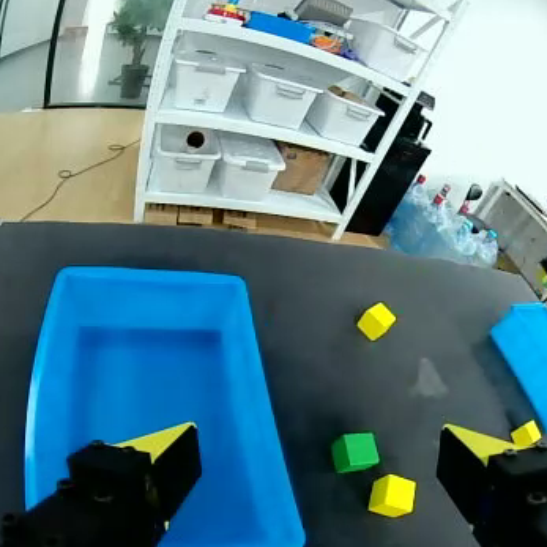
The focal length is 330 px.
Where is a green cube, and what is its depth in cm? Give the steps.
Location: (353, 451)
Edge pixels: (333, 455), (376, 449)
Apparent size = √((376 - 333)² + (455 - 449)²) = 43 px
Physical size ≈ 3.8 cm
Distance = focal length × physical size / apparent size = 330 × 3.8 / 43 = 29.2 cm
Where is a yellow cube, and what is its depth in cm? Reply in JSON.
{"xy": [391, 498], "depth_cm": 24.5}
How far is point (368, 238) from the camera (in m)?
2.090
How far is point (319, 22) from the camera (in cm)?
111.7
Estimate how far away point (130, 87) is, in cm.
208.9
